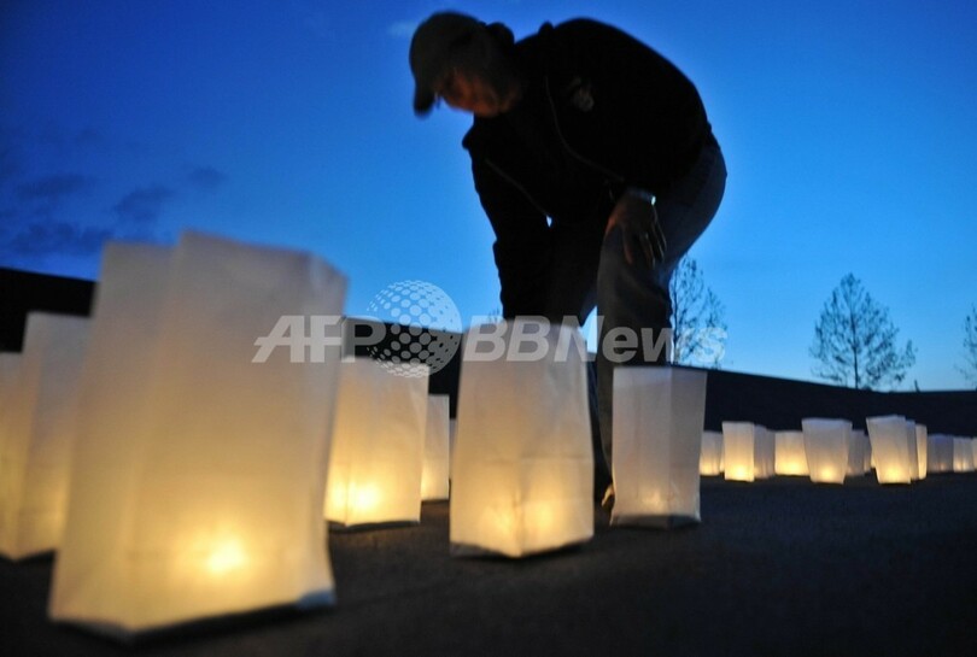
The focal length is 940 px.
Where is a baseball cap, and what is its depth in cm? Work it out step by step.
Position in the image: (436, 52)
Edge pixels: (414, 111), (454, 12)
Size in the image = √((454 − 414)² + (111 − 12)²) = 107 px
True size ≈ 25.0 cm
Depth = focal length × true size / size in the image = 940 × 25.0 / 107 = 219.6 cm
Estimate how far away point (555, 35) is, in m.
2.450
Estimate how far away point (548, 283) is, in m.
2.849
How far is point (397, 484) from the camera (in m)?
2.380
